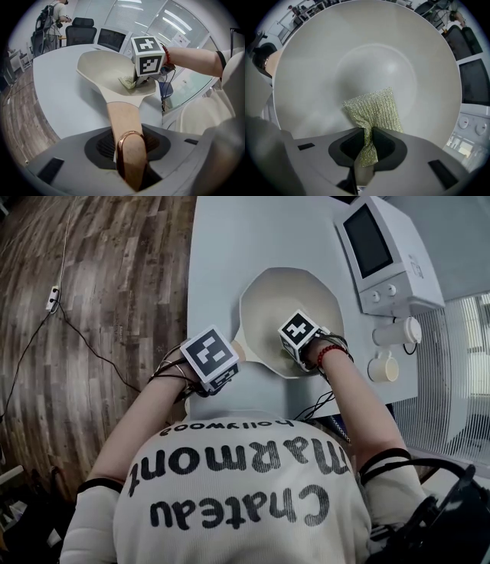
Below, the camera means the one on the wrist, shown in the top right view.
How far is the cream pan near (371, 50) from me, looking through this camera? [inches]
4.4 inches.
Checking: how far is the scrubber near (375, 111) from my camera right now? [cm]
11.6 centimeters.
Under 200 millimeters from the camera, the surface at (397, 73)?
Yes.
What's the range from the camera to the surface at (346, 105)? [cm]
11.3 centimeters.
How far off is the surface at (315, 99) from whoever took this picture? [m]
0.119 meters.
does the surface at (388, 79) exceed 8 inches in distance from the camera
No.
